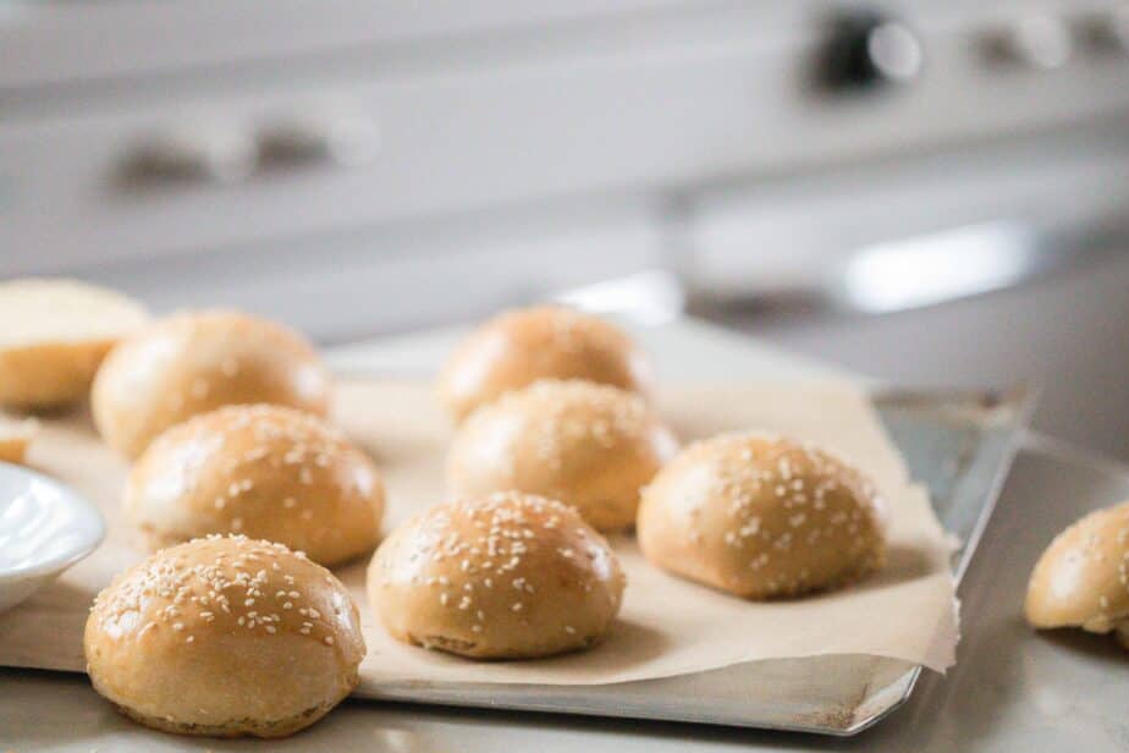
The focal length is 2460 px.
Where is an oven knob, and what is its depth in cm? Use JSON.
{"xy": [866, 53], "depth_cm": 166.6}
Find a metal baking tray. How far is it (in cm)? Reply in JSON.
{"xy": [803, 685], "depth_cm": 90.7}
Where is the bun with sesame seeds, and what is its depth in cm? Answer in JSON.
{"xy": [225, 639], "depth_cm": 88.5}
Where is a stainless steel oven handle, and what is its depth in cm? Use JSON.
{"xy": [935, 265], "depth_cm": 172.3}
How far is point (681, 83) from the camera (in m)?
1.62
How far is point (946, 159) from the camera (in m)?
1.76
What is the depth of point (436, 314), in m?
1.58
